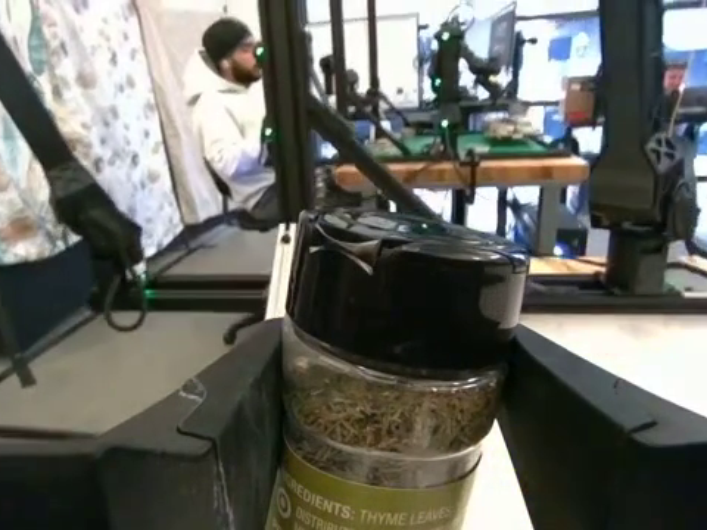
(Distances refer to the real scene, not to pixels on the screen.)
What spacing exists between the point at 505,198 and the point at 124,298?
1.227 metres

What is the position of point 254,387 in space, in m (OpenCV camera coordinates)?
(-0.015, 0.019, 0.073)

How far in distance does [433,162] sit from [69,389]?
155.1cm

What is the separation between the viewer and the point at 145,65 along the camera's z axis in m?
2.411

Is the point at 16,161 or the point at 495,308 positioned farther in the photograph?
the point at 16,161

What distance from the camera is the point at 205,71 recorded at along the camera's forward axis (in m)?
1.736

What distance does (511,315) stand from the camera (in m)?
0.087

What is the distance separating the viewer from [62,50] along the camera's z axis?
6.020ft

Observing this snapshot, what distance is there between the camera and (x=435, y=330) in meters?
0.079

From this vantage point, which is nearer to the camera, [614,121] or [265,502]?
[265,502]

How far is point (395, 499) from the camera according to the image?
0.083m

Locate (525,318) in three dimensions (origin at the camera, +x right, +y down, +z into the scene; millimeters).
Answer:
(189, 59, 532)

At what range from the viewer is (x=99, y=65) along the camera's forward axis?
6.757 ft

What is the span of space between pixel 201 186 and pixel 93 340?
1052 mm

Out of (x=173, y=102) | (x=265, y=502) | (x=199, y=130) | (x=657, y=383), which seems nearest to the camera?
(x=265, y=502)

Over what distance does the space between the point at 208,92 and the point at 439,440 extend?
71.99 inches

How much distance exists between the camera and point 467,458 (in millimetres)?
88

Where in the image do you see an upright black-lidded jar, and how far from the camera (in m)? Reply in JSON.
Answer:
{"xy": [402, 384], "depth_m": 0.081}
